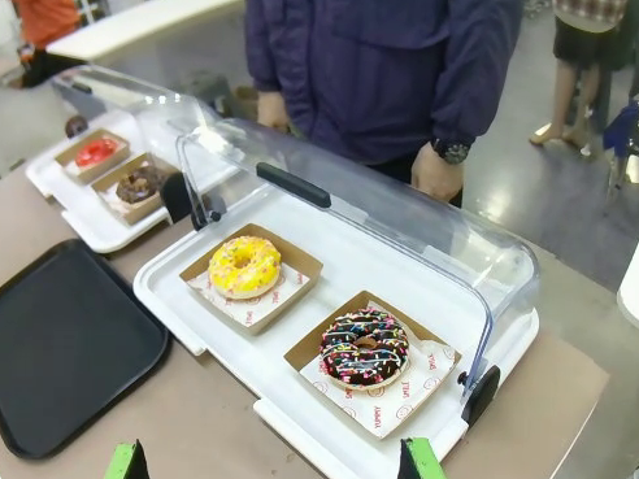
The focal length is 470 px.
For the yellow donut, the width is 9.5 cm.
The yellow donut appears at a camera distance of 59.1 cm.
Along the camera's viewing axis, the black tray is 58.8 cm out.
